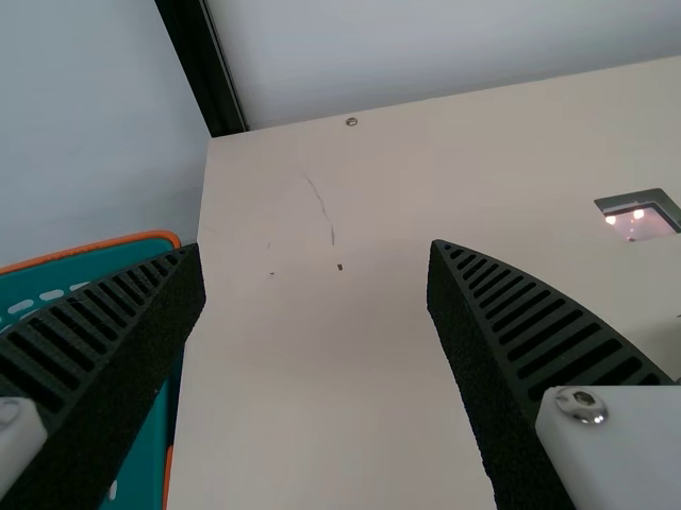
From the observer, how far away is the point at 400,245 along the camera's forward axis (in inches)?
14.12

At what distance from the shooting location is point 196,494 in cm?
25.5

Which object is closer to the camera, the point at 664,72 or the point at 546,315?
the point at 546,315

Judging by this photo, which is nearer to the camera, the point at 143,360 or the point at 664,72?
the point at 143,360

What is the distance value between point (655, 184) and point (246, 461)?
41.3 cm

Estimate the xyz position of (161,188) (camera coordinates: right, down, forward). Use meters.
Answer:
(-0.259, -0.086, 0.597)

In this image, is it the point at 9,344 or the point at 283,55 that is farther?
the point at 283,55

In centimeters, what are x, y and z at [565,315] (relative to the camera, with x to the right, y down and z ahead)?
(4.8, 1.4, 8.9)

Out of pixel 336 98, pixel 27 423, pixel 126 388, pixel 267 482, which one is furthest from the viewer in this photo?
pixel 336 98

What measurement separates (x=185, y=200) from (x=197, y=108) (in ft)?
0.517

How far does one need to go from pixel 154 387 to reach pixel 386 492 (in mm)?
195

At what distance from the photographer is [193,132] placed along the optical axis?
0.534m

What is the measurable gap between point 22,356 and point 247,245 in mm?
302

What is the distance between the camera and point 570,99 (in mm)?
468

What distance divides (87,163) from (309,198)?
33.9cm

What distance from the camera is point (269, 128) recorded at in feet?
1.629

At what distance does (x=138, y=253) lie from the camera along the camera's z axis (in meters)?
0.475

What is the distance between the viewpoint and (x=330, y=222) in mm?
385

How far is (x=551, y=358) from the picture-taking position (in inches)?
3.23

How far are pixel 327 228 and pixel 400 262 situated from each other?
76mm

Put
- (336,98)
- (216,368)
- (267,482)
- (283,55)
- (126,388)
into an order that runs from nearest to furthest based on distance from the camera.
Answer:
1. (126,388)
2. (267,482)
3. (216,368)
4. (283,55)
5. (336,98)

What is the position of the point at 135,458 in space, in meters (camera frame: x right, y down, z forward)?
(-0.147, 0.151, 0.295)

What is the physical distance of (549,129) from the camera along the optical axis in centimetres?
43.9
